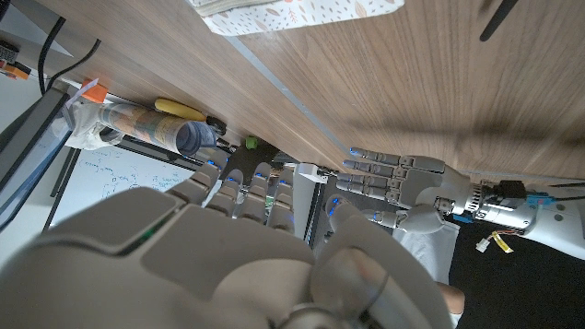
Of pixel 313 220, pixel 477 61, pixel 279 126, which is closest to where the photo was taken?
pixel 477 61

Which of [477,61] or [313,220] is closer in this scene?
[477,61]

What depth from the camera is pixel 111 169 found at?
148.2 centimetres

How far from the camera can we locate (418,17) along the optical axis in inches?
7.51

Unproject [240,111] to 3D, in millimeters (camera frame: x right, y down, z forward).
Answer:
(-128, -122, 506)

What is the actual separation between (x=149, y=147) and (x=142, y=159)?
0.104 m

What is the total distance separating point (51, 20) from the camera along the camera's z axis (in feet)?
1.336

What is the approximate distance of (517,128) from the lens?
302 millimetres

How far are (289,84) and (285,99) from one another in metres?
0.053

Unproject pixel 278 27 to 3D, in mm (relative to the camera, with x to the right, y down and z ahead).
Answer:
(-15, -138, 224)

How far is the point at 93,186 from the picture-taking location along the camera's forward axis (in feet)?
4.668

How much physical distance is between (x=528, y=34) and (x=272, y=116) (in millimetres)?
399

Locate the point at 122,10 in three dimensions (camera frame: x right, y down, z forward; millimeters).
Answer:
(-232, -193, 277)

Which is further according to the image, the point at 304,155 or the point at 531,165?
the point at 304,155

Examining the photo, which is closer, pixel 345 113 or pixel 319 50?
pixel 319 50

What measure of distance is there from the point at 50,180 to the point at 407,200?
2029mm

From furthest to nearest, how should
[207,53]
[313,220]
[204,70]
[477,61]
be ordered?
[313,220] → [204,70] → [207,53] → [477,61]

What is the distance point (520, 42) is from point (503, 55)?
1.5 cm

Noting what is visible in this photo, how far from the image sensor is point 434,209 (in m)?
0.342

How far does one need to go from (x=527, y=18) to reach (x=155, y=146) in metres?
2.014

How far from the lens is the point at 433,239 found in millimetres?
1254

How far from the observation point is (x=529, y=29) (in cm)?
17.7

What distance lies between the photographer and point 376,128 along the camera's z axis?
0.411 meters
